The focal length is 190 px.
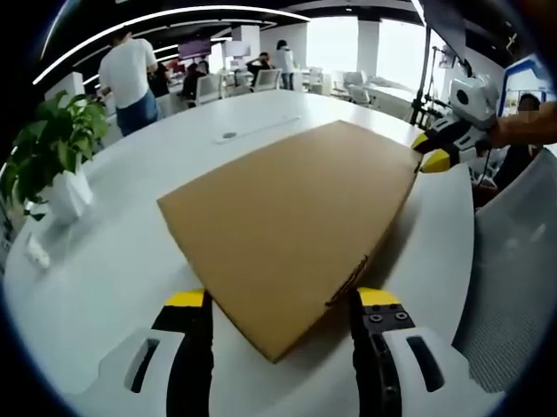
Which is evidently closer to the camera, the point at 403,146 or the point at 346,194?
the point at 346,194

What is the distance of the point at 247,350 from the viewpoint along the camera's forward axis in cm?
13.5

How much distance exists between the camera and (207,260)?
0.338 ft

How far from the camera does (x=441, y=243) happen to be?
201mm

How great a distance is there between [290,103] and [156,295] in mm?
821

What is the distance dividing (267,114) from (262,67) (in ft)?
8.243

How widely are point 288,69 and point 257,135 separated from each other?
11.023 feet

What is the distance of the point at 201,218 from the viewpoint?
0.413 ft

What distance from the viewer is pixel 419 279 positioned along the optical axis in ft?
0.559

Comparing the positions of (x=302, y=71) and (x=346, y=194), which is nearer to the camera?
(x=346, y=194)

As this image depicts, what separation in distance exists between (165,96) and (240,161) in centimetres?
271.8

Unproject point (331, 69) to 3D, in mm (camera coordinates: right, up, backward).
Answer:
(1444, 3843, -4011)

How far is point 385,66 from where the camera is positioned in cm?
302.7

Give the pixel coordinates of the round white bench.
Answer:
[99,262]

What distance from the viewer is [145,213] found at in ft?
0.873

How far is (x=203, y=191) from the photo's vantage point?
0.484ft

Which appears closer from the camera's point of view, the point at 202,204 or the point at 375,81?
the point at 202,204

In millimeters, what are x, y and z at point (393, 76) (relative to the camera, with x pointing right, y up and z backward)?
(2746, 3177, -3042)

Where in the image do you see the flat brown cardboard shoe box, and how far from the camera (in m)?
(290, 226), 0.121 m
